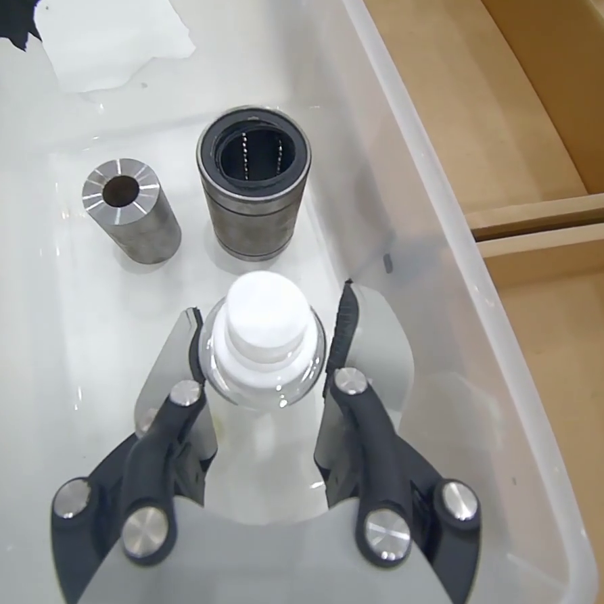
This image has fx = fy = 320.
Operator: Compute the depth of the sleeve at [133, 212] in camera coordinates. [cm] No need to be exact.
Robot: The estimated depth of the sleeve at [133, 212] from the camera is 16 cm.
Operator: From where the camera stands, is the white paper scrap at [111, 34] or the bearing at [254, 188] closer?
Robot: Comparing the white paper scrap at [111, 34] with the bearing at [254, 188], the nearer to the camera is the bearing.
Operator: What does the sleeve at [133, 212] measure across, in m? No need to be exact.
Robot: In reality, the sleeve at [133, 212] is 0.04 m wide.
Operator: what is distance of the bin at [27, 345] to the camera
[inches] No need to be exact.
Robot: The bin at [27, 345] lies at roughly 7 in from the camera.
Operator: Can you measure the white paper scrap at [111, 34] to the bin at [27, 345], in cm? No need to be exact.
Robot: The real-world distance between the white paper scrap at [111, 34] and the bin at [27, 345] is approximately 18 cm.
